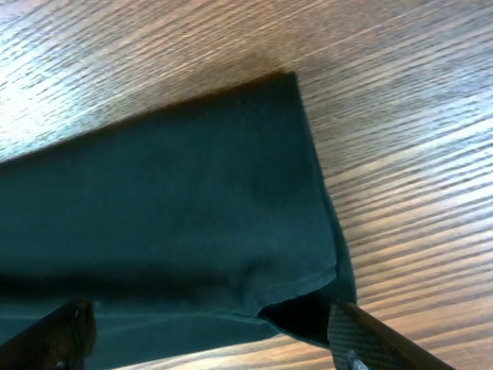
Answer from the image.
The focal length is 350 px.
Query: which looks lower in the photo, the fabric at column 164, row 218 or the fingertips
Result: The fingertips
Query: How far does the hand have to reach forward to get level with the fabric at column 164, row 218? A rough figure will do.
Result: About 8 centimeters
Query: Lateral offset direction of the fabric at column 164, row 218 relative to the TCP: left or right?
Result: Left
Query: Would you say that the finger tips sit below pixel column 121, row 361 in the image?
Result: No
